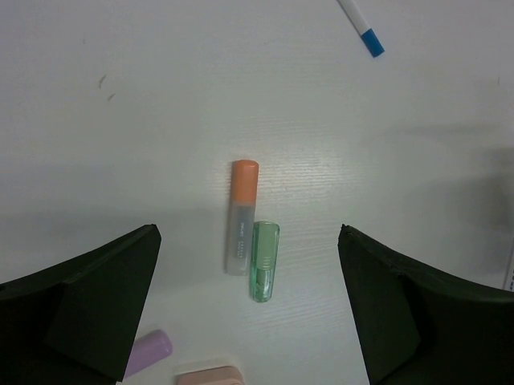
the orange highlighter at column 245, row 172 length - 12 cm
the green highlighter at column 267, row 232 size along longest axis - 9 cm
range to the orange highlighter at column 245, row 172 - 31 cm
